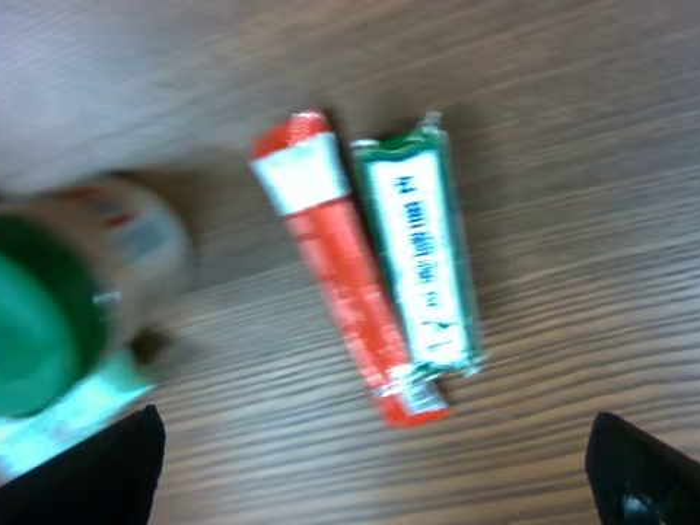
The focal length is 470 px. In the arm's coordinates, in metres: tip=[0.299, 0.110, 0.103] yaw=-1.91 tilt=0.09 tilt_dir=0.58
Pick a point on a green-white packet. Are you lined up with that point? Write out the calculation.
Green-white packet: pixel (403, 162)
Spot straight below the gripper: (393, 261)
Offset right in the picture ≈ 0.002 m
Offset up in the picture ≈ 0.038 m
Picture right, in the arm's axes = (cos(yaw), sin(yaw)) = (cos(-1.91), sin(-1.91)) = (-0.333, -0.943)
Picture up, in the arm's axes = (-sin(yaw), cos(yaw)) = (0.943, -0.333)
Move = offset right × picture right + offset up × picture up = 0.002 × (-0.333, -0.943) + 0.038 × (0.943, -0.333) = (0.035, -0.015) m
Goal = tip + move = (0.299, 0.110) + (0.035, -0.015) = (0.334, 0.095) m
Distance to move = √(0.035² + (-0.015)²) = 0.038 m
Lined up (within 0.02 m)? 0.038 ≥ 0.02, so no
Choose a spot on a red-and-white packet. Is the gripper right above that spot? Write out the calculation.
Red-and-white packet: pixel (296, 161)
Spot straight below the gripper: (393, 261)
Offset right in the picture ≈ -0.040 m
Offset up in the picture ≈ 0.035 m
Picture right, in the arm's axes = (cos(yaw), sin(yaw)) = (cos(-1.91), sin(-1.91)) = (-0.333, -0.943)
Picture up, in the arm's axes = (-sin(yaw), cos(yaw)) = (0.943, -0.333)
Move = offset right × picture right + offset up × picture up = -0.040 × (-0.333, -0.943) + 0.035 × (0.943, -0.333) = (0.046, 0.026) m
Goal = tip + move = (0.299, 0.110) + (0.046, 0.026) = (0.345, 0.136) m
Distance to move = √(0.046² + 0.026²) = 0.053 m
Lined up (within 0.02 m)? 0.053 ≥ 0.02, so no
